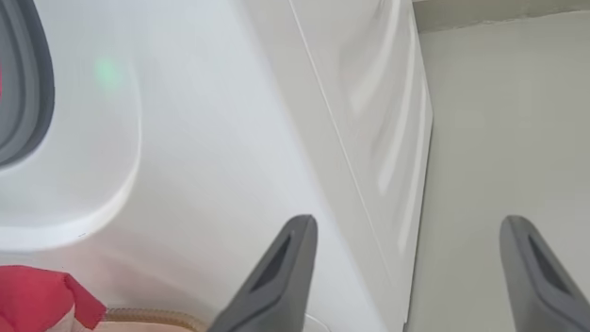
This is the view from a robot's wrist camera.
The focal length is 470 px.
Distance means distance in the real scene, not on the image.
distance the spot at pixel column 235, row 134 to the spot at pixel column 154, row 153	0.06 m.
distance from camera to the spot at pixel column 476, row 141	0.70 m.
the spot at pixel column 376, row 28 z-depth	0.47 m.
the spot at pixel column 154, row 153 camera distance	0.33 m.
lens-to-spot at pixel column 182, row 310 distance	0.48 m.
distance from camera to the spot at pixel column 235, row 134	0.30 m.
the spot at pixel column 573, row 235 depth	0.51 m.
